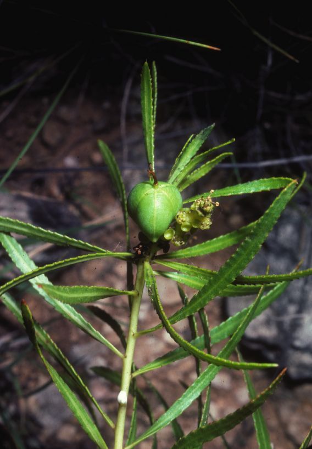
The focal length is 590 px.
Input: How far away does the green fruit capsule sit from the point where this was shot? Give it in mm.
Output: approx. 128 mm
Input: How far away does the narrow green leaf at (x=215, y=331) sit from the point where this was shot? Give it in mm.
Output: approx. 156 mm
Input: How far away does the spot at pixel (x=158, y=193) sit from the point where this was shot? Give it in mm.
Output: approx. 129 mm
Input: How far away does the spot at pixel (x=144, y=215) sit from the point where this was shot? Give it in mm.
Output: approx. 128 mm
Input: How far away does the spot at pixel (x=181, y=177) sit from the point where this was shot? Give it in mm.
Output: approx. 145 mm
